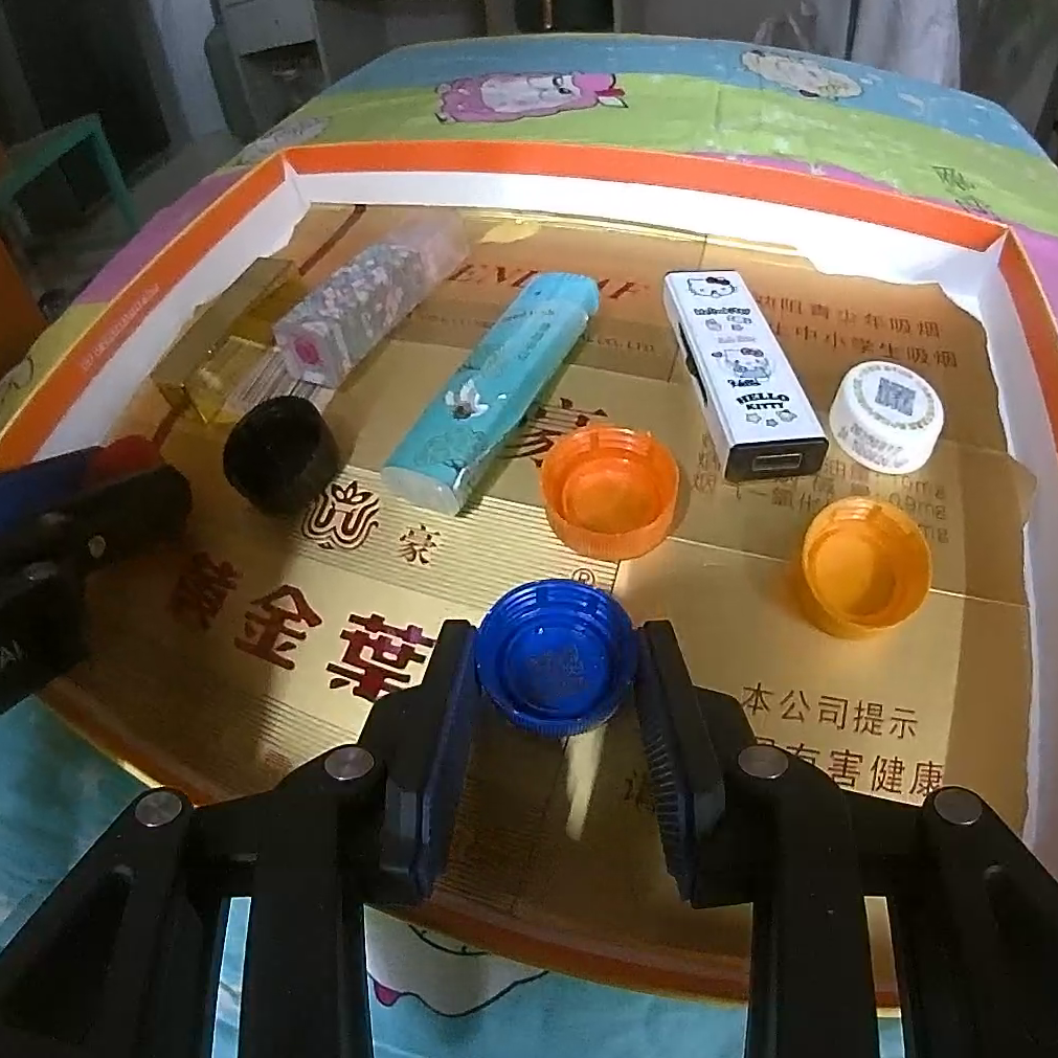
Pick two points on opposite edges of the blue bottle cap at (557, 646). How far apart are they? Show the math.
Actual size: about 3.0 cm
Edge pixels: (530, 730), (579, 582)
Size in the image = sqrt((579 - 530)^2 + (730 - 582)^2) = 156 px
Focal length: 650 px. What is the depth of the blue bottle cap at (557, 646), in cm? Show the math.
Distance = focal length * actual size / size in the image = 650 * 3.0 / 156 = 12.5 cm
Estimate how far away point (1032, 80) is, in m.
0.85
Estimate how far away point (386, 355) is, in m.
0.19
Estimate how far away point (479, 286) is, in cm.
21.0
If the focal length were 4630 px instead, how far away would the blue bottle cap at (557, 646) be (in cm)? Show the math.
Distance = focal length * actual size / size in the image = 4630 * 3.0 / 156 = 89.0 cm
